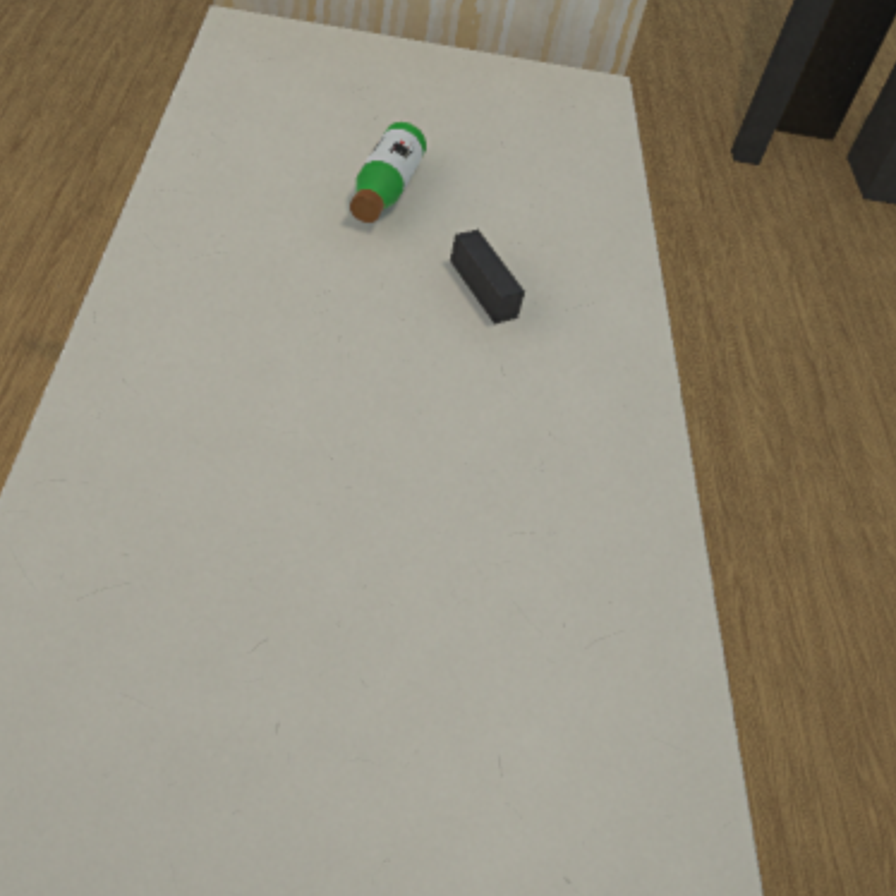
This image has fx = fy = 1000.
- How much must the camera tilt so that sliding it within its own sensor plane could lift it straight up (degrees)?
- Around 51°.
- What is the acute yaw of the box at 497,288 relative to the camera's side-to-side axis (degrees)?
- Around 63°.
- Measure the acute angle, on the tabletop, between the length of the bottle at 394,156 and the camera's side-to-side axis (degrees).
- Around 74°.
